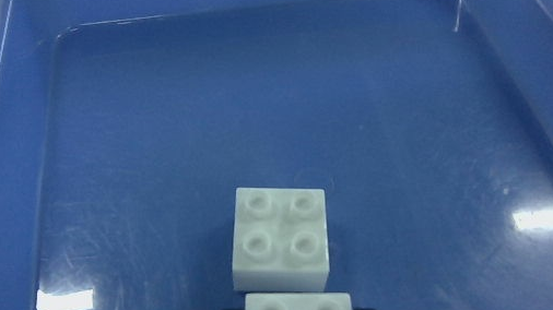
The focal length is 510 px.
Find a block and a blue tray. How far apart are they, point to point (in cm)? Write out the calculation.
Block: at (279, 242), depth ≈ 17.3 cm
Blue tray: at (403, 68), depth ≈ 24.7 cm
Gap in the image plane ≈ 9.6 cm
Depth gap = 24.7 − 17.3 = 7.4 cm
Total distance = √(gap in the image plane² + depth gap²) = √(9.6² + 7.4²) = 12.1 cm
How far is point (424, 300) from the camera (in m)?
0.181
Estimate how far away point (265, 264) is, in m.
0.168
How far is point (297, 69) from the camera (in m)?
0.247
